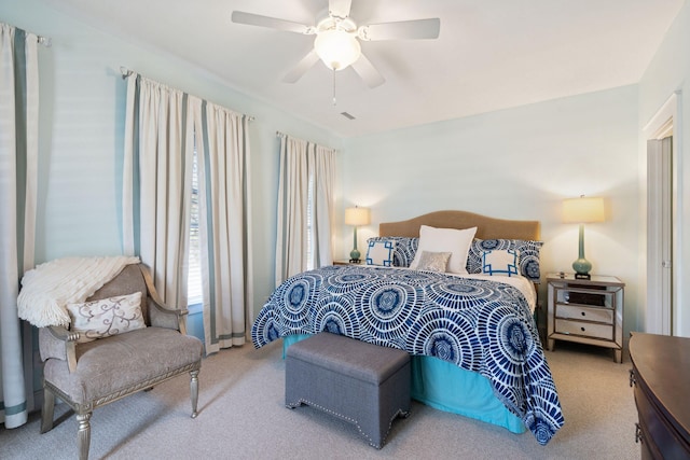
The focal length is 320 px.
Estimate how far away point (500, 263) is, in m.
3.334
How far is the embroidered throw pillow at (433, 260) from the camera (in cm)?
345.5
